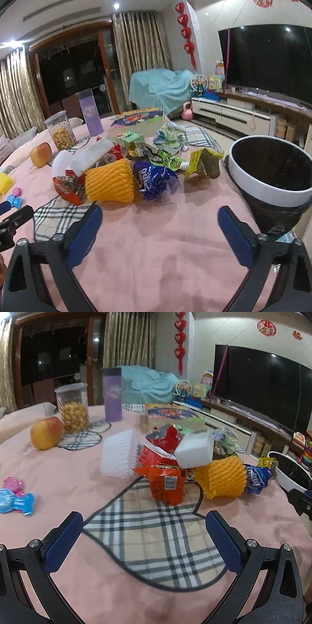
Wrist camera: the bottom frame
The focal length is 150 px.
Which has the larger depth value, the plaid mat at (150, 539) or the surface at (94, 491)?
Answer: The surface at (94, 491).
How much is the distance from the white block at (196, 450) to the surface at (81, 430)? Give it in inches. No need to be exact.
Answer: 14 in.
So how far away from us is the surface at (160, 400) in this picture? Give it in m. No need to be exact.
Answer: 1.84 m.
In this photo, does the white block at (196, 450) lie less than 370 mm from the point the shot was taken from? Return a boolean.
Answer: True
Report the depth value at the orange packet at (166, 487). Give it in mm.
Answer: 194 mm.
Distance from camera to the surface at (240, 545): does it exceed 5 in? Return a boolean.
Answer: False
